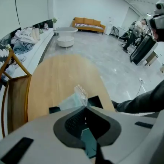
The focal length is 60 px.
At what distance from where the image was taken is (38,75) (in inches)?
13.73

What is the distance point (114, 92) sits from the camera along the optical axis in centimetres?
85.0

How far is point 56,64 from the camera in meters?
0.416

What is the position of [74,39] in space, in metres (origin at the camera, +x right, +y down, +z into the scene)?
(-0.283, -1.468, 1.650)

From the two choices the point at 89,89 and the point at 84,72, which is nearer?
the point at 89,89

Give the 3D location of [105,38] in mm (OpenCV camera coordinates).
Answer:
(1109, -2133, 2165)

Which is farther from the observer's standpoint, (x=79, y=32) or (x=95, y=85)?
(x=79, y=32)

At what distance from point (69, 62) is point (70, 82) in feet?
0.588

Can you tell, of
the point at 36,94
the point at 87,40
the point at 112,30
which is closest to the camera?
the point at 36,94

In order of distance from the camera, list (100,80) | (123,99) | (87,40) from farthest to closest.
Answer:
(87,40)
(123,99)
(100,80)

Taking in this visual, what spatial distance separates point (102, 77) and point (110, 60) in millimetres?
679

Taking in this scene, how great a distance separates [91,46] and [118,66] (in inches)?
38.76

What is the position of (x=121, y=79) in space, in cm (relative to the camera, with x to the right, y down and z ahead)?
(82.1, -5.1, 100.0)

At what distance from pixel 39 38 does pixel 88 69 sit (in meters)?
1.182

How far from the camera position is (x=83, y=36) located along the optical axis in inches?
75.49

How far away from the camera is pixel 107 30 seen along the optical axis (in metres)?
2.460

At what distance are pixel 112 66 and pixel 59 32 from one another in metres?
1.395

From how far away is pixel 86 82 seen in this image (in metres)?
0.365

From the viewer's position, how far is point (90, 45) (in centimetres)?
154.7

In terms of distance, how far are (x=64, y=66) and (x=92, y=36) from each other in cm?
263.4

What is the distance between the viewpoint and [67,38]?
1.157 meters

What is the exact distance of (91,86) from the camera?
35.3cm
